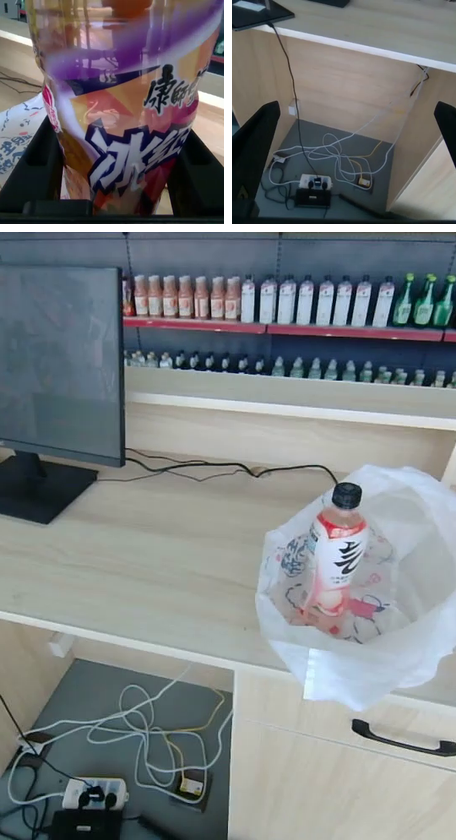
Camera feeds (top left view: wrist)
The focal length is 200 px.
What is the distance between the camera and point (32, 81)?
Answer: 25.8 in
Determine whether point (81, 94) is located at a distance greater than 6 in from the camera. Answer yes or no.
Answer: no
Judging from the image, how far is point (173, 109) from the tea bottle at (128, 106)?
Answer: 0.6 in
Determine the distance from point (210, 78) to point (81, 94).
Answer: 18.2 in
